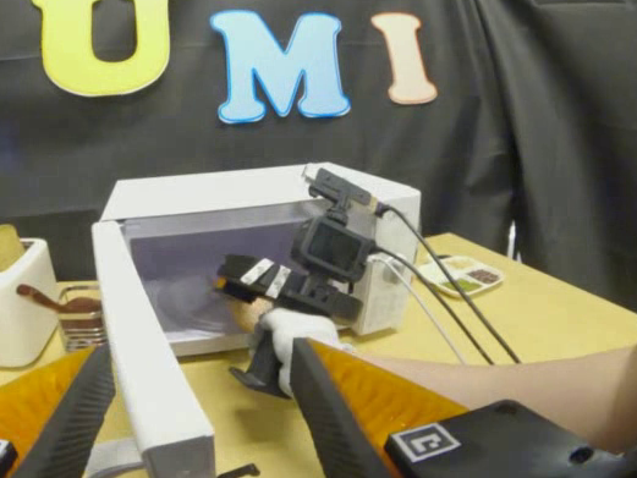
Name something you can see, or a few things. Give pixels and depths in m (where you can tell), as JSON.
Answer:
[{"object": "table", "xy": [514, 313]}, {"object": "white microwave", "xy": [257, 197]}, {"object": "divided dish", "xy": [459, 274]}, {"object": "small basket", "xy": [80, 325], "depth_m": 0.487}]

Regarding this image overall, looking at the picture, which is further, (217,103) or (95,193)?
(217,103)

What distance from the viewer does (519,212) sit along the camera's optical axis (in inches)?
49.41

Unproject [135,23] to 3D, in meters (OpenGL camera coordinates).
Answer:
(-0.389, 0.554, -0.685)

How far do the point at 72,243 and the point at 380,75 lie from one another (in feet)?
3.156

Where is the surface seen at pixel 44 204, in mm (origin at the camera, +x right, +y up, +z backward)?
(-583, 67, -690)

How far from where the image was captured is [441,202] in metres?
1.202

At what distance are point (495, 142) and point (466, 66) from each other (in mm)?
293

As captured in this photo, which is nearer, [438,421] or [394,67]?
[438,421]

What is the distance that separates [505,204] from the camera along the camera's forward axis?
1.289 meters

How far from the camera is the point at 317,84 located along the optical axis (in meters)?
0.949

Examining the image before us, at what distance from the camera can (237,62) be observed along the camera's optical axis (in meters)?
0.838

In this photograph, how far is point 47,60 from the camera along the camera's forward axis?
59.8 centimetres

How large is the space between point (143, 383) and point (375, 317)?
1.611 feet

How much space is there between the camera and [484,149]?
119.5 cm

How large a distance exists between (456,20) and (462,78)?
23.8cm

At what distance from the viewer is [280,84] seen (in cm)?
90.7

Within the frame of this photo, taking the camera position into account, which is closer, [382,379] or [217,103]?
[382,379]
